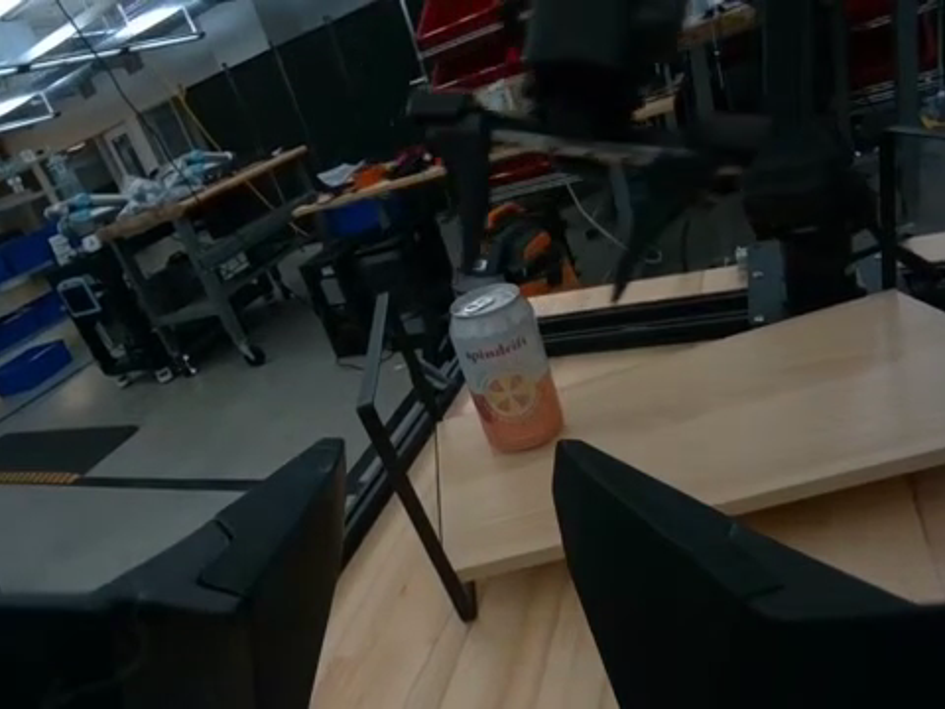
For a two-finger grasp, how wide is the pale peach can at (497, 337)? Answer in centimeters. roughly 6.4 cm
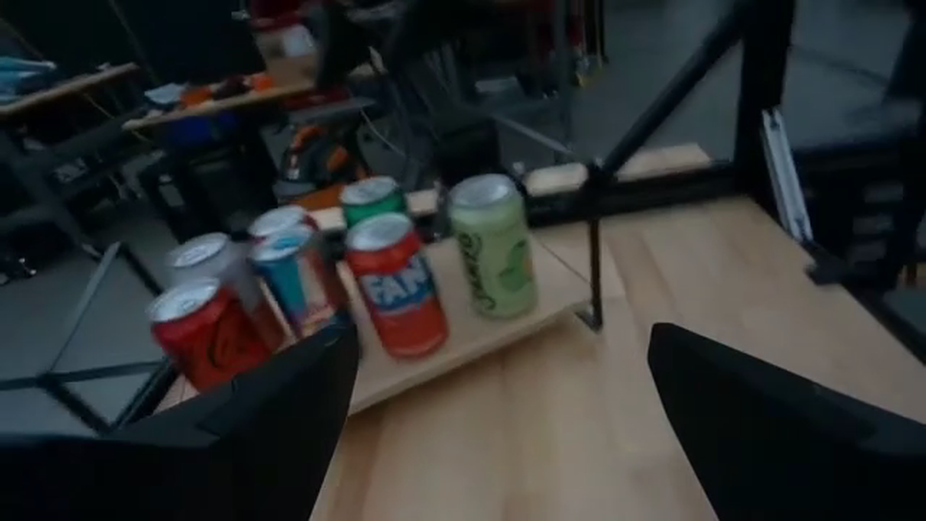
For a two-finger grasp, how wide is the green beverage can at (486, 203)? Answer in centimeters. roughly 5.9 cm
